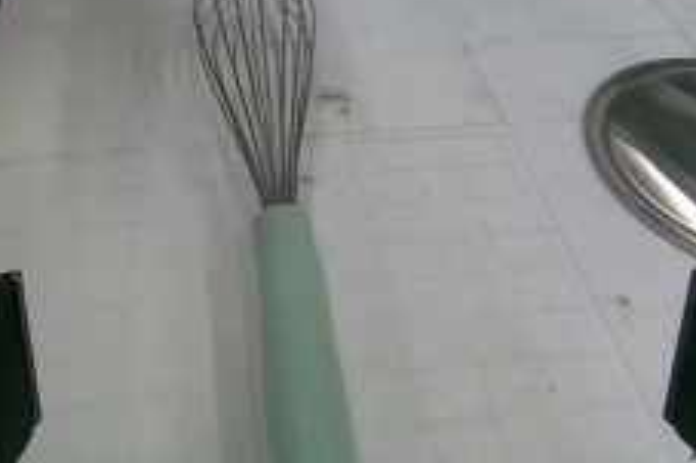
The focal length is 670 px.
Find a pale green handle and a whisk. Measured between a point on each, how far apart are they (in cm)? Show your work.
Pale green handle: at (308, 415), depth ≈ 19.8 cm
Whisk: at (252, 7), depth ≈ 37.1 cm
Difference in the image plane ≈ 19.1 cm
Depth difference = 37.1 - 19.8 = 17.3 cm
Distance = √(difference in the image plane² + depth difference²) = √(19.1² + 17.3²) = 25.8 cm
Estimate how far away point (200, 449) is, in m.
0.213
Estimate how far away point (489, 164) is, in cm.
29.9
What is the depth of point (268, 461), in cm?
21.1
